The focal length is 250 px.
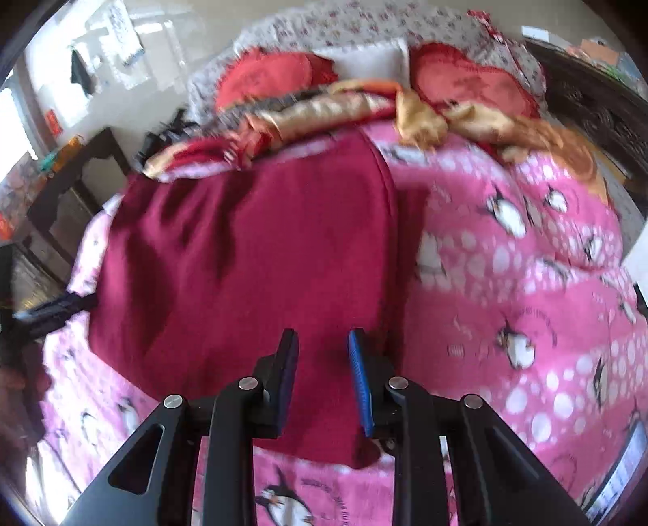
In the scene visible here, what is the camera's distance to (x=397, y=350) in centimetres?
15.3

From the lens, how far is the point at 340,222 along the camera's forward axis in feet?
0.582

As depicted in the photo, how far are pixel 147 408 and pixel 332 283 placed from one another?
0.211 metres

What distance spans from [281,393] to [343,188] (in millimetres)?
156

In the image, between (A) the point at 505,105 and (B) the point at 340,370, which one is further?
(A) the point at 505,105

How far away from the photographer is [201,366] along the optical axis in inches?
6.21

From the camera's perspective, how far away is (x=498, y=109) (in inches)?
17.25

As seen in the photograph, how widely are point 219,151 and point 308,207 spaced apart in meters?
0.225

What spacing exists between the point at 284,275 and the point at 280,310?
2.5 centimetres

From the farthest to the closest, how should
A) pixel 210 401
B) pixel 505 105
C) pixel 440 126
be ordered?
pixel 505 105 > pixel 440 126 > pixel 210 401

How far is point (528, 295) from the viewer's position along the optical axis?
16.7 cm

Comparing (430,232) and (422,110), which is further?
(422,110)

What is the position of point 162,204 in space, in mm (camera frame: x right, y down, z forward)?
(-178, -66, 229)

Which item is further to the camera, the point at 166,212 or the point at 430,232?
the point at 166,212

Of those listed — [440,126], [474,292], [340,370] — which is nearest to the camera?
[340,370]

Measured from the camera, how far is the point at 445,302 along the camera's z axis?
0.162m

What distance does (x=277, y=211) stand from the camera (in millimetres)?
197

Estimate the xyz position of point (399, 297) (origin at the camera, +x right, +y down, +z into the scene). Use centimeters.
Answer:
(5.1, 2.3, 16.3)

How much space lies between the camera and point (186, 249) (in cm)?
20.7

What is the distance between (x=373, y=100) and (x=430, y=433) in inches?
14.75

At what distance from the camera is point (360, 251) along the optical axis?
16.3 centimetres

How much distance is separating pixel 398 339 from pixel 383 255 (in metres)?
0.057

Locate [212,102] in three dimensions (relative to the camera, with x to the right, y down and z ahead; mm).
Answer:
(-400, -583, 703)
